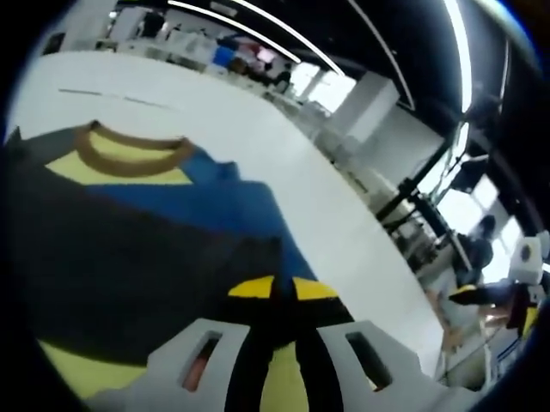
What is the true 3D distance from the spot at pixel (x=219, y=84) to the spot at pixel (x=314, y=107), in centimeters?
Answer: about 164.3 centimeters
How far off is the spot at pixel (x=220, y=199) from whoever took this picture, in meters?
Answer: about 0.156 meters
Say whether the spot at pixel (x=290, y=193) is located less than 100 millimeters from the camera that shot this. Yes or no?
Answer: no
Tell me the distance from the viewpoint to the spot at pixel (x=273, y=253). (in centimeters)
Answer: about 14.2 centimeters
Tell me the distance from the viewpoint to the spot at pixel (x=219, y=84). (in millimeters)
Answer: about 602 millimeters
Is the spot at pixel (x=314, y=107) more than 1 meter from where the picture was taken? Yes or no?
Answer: yes
